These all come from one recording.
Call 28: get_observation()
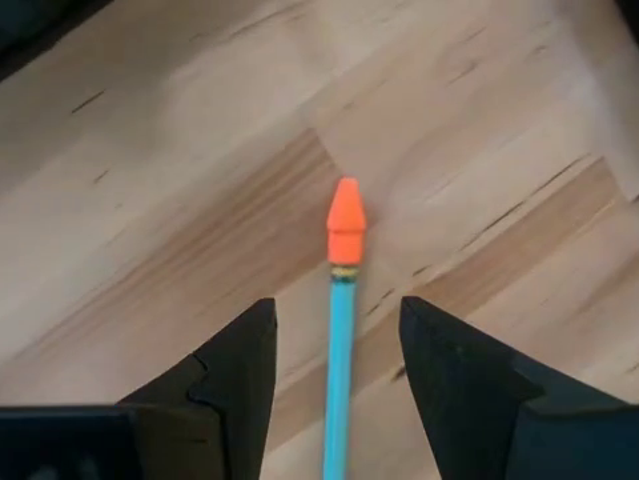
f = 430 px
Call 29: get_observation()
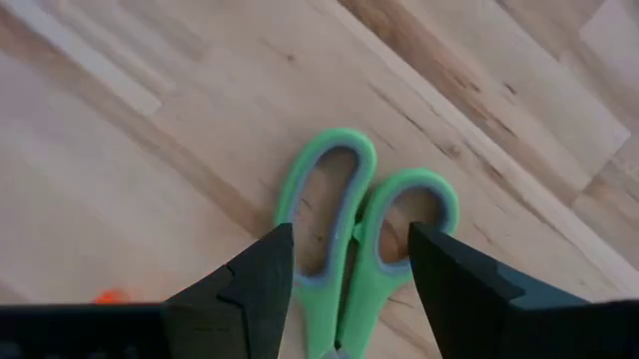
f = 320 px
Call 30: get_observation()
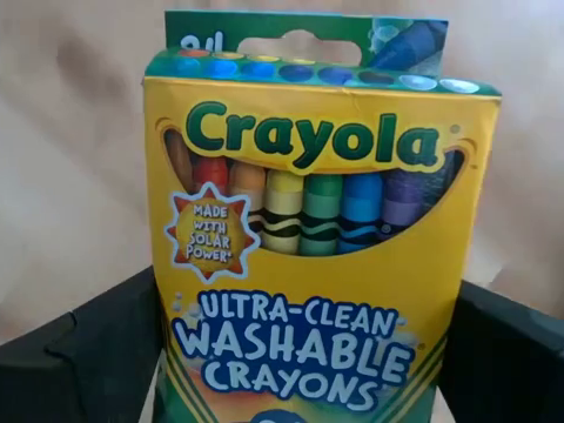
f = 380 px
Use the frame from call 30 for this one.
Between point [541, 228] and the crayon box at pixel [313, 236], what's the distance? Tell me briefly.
That's roughly 171 millimeters.
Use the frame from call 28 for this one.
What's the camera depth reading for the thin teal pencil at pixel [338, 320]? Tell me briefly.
142 millimeters or so.
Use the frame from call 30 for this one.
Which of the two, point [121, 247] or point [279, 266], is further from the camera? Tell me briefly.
It's point [121, 247].
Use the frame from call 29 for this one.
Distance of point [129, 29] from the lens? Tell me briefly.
Around 129 millimeters.
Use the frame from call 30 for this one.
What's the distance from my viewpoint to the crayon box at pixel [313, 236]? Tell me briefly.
About 79 millimeters.
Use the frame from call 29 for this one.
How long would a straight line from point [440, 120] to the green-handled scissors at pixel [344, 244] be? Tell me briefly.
Roughly 67 millimeters.
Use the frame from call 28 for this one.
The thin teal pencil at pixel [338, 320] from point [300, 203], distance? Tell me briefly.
Best guess: 40 millimeters.
